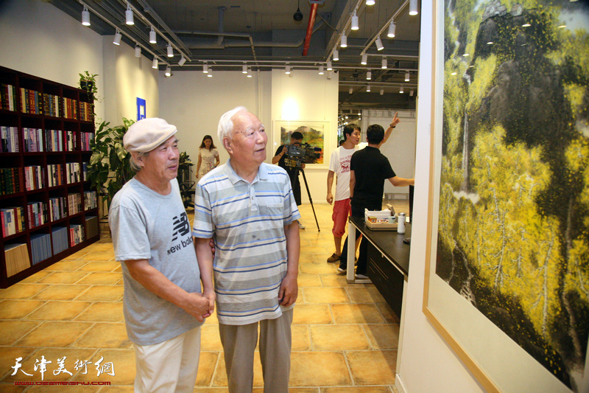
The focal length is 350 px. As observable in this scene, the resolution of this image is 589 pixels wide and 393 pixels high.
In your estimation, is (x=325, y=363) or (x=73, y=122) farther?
(x=73, y=122)

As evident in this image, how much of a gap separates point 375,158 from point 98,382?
10.3 feet

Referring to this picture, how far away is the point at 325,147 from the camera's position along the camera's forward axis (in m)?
9.68

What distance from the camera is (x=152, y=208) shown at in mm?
1424

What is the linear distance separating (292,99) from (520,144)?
9016mm

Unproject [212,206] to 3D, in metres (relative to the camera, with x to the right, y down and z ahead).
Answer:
(-0.37, 0.05, 1.58)

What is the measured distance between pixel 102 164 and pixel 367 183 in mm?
4489

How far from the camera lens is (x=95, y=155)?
5.50 meters

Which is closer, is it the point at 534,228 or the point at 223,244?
the point at 534,228

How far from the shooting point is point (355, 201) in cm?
414

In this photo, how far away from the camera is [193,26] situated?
881 cm

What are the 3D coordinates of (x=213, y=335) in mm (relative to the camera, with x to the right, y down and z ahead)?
(-685, 1172, 2951)

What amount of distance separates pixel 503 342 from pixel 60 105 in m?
5.75

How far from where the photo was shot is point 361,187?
4.04 metres

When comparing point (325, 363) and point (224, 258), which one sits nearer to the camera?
point (224, 258)

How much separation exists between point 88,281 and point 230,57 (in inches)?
286

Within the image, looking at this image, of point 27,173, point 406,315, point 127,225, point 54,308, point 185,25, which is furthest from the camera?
point 185,25

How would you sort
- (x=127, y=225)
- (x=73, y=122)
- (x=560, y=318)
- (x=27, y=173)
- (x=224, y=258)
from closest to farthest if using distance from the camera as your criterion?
(x=560, y=318) < (x=127, y=225) < (x=224, y=258) < (x=27, y=173) < (x=73, y=122)

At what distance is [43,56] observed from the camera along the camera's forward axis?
509 cm

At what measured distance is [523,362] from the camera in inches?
38.3

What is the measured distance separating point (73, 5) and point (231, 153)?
19.8 ft

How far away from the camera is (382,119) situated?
12773 mm

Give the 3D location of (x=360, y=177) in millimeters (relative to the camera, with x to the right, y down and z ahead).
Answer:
(755, -219, 4012)
